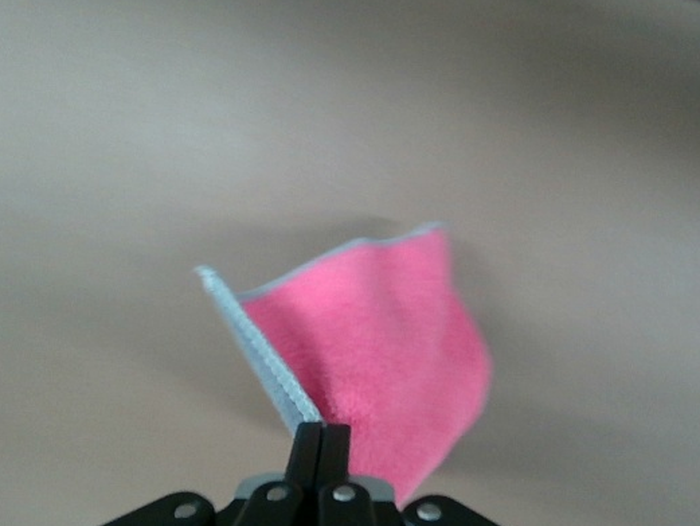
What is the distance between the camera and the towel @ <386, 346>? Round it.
23 centimeters
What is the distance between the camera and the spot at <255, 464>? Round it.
42 centimeters
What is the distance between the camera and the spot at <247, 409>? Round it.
42 centimeters
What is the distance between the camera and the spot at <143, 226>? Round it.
42 centimeters
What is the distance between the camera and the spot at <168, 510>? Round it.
11 centimeters
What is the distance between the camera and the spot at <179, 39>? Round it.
41 centimeters
